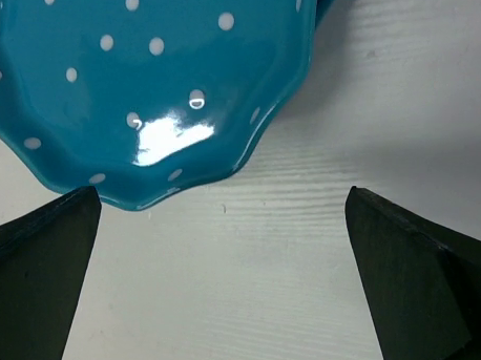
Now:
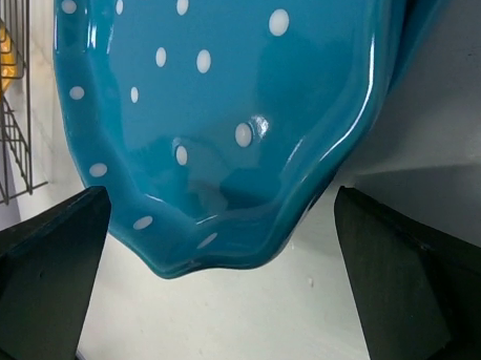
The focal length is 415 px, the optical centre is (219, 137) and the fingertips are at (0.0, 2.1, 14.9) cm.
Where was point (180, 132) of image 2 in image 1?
[131, 103]
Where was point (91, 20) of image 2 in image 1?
[6, 7]
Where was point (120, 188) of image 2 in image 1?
[60, 155]
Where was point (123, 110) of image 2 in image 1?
[55, 89]
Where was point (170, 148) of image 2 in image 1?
[121, 116]
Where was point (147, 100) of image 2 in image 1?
[89, 78]
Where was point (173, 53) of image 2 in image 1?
[122, 39]
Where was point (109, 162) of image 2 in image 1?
[41, 135]
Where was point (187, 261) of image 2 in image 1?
[163, 191]
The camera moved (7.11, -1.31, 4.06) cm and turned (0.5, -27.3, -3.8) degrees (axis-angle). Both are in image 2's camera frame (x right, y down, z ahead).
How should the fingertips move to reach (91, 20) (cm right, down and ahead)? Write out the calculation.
Same point in image 1: (6, 7)
Lens distortion: small
Corrected for the turn = (6, 7) rotated by (-0.5, 27.3, 3.8) degrees = (228, 18)
Shift in x = 228 - 91 = 137 px
Pixels from centre = 228 - 219 = 9 px
Depth = (focal length * move right - pixels from centre * move ahead) / shift = (415 * 7.11 - 9 * 4.06) / 137 = (2950.65 - 36.54) / 137 = 2914.11 / 137 = 21.3 cm
Right of the camera = (x - centre x) * depth / focal length = (91 - 219) * 21.3 / 415 = -6.6 cm
Down from the camera = (y - centre y) * depth / focal length = (20 - 137) * 21.3 / 415 = -6.0 cm
From the fingertips = (right, down, depth) - fingertips = (-6.6, -6.0, 21.3) - (0.0, 2.1, 14.9) = (-6.6, -8.1, 6.4) cm
Between the fingers? no
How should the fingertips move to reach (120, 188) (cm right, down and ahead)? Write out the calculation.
Same point in image 1: (60, 155)
Lens distortion: small
Corrected for the turn = (60, 155) rotated by (-0.5, 27.3, 3.8) degrees = (264, 154)
Shift in x = 264 - 120 = 144 px
Pixels from centre = 264 - 219 = 45 px
Depth = (focal length * move right - pixels from centre * move ahead) / shift = (415 * 7.11 - 45 * 4.06) / 144 = (2950.65 - 182.7) / 144 = 2767.95 / 144 = 19.2 cm
Right of the camera = (x - centre x) * depth / focal length = (120 - 219) * 19.2 / 415 = -4.6 cm
Down from the camera = (y - centre y) * depth / focal length = (188 - 137) * 19.2 / 415 = 2.4 cm
From the fingertips = (right, down, depth) - fingertips = (-4.6, 2.4, 19.2) - (0.0, 2.1, 14.9) = (-4.6, 0.3, 4.3) cm
Between the fingers? no
